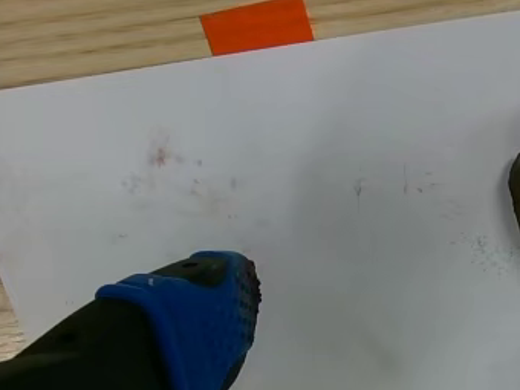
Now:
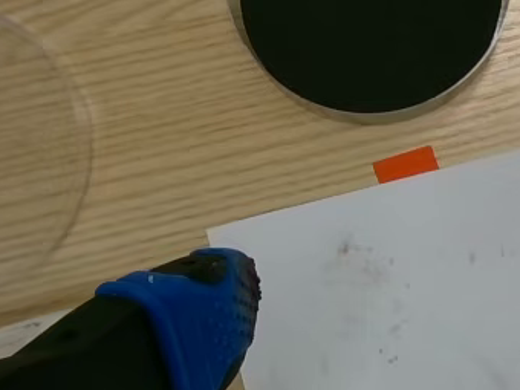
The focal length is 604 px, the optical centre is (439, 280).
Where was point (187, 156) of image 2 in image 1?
out of view
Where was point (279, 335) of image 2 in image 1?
[69, 273]
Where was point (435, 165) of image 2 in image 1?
[307, 34]
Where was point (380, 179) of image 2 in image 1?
[214, 48]
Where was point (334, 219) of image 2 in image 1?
[139, 107]
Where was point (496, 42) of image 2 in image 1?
out of view
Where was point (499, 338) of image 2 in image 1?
[390, 306]
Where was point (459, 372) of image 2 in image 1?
[331, 343]
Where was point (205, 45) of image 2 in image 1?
out of view
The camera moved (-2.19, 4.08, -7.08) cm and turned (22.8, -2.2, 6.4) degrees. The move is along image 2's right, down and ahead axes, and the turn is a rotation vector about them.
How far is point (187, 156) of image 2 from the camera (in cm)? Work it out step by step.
In image 1: out of view, so can't triangulate
Estimated depth ≈ 19.5 cm
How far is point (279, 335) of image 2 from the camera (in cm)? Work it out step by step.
In image 1: (69, 273)
Lens distortion: small
With the camera's turn undone = (69, 273) rotated by (-22.8, 2.2, -6.4) degrees = (84, 567)
Shift in y = 567 − 335 = 232 px
Pixels from centre = 567 − 280 = 287 px
Depth = (focal length × move down − pixels from centre × move ahead) ÷ shift = (604 × 4.08 − 287 × (-7.08)) ÷ 232 = (2464.32 − (-2031.96)) ÷ 232 = 4496.28 ÷ 232 = 19.4 cm
